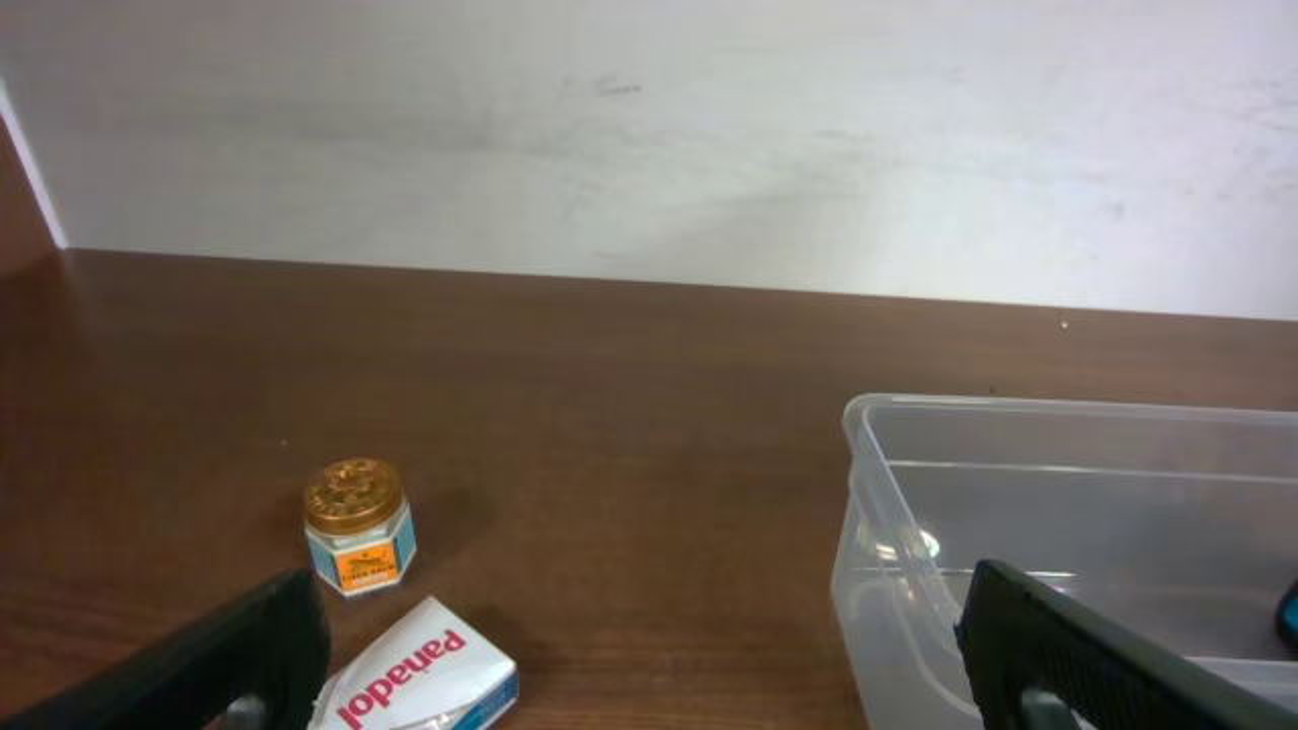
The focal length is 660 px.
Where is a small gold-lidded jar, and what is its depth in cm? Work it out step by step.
Pixel: (357, 507)
Edge pixels: (341, 463), (376, 588)
Span in the image = sqrt((376 - 341)^2 + (588 - 463)^2) = 130 px
Physical span ≈ 5.7 cm
Distance from the camera = focal length * physical span / span in the image = 660 * 5.7 / 130 = 28.9 cm
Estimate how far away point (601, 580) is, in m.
0.31
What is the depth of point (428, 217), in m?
0.60
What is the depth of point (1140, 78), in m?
0.54
